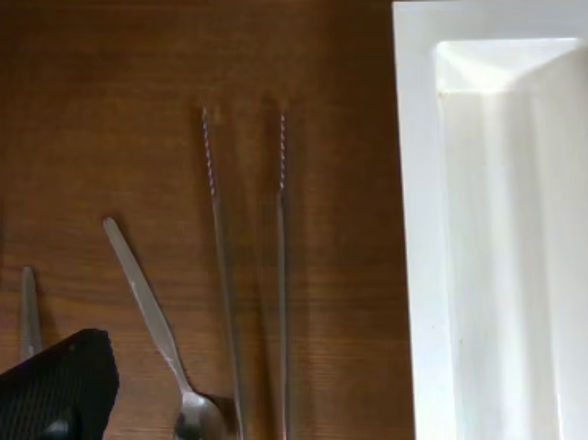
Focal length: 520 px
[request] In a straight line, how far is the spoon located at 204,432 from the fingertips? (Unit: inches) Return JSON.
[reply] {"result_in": 8.0}
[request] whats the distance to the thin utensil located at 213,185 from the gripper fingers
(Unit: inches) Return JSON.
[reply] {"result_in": 7.7}
